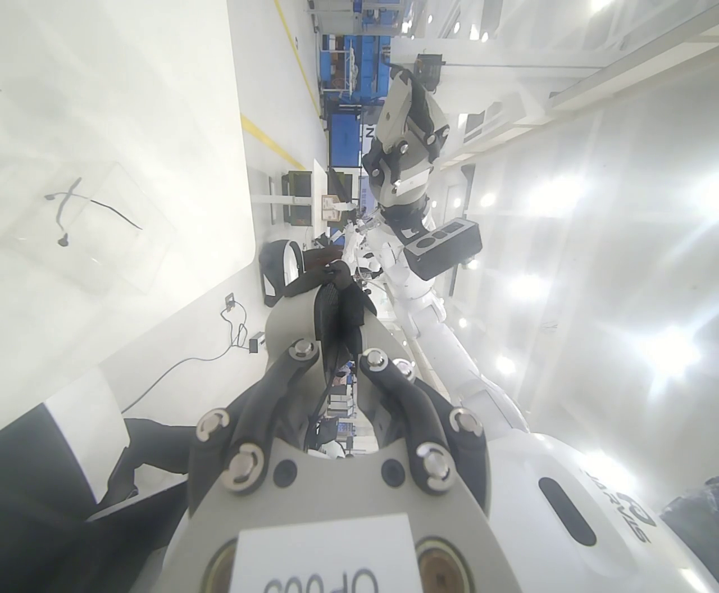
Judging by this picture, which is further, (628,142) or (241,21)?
(628,142)

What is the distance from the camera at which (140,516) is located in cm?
46.7

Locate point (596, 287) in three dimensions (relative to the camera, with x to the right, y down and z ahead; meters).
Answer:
(3.749, -0.103, 3.749)

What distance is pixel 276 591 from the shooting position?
4.4 cm

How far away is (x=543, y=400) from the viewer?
4249 millimetres

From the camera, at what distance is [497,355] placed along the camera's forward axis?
4.907 meters

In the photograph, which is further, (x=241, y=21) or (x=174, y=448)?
(x=241, y=21)

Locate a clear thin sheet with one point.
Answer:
(113, 253)

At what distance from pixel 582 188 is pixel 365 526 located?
18.641 feet

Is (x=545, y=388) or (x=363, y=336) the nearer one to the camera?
(x=363, y=336)

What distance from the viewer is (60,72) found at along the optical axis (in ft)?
0.710

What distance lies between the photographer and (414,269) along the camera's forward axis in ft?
0.810

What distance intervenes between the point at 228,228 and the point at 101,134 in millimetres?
263

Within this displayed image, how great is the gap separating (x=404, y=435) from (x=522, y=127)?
20.469 ft

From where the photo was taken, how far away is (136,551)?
46.9 cm

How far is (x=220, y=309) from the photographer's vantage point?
5.498 ft

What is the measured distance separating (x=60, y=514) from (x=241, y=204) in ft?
2.241

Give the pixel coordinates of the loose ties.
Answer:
[64,201]

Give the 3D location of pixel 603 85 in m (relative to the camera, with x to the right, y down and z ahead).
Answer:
(3.675, -2.994, 3.576)
